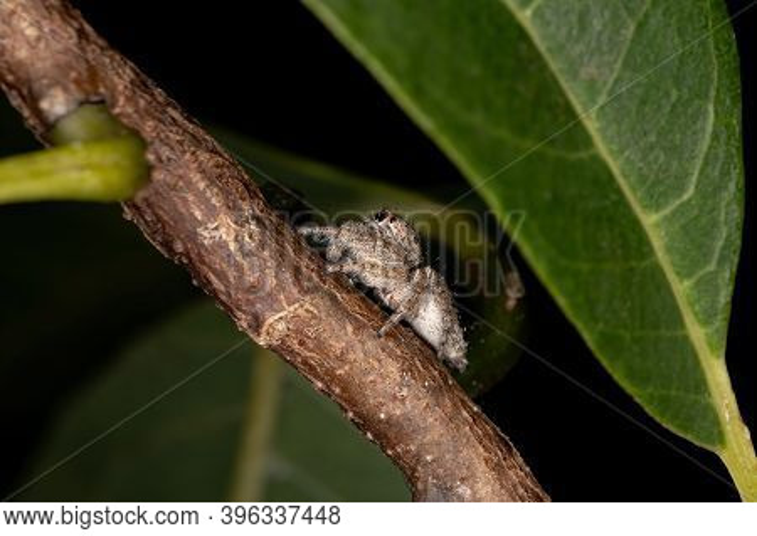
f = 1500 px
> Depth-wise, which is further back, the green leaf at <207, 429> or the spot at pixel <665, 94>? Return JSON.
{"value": "green leaf at <207, 429>"}
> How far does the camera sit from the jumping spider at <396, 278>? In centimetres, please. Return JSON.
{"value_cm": 5.6}
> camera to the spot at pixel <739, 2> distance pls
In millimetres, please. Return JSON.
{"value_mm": 55}
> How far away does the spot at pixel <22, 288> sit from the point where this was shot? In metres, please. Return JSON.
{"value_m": 0.065}
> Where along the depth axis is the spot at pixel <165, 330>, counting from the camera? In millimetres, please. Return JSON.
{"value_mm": 68}
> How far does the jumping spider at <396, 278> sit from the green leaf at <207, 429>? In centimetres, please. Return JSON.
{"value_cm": 1.5}
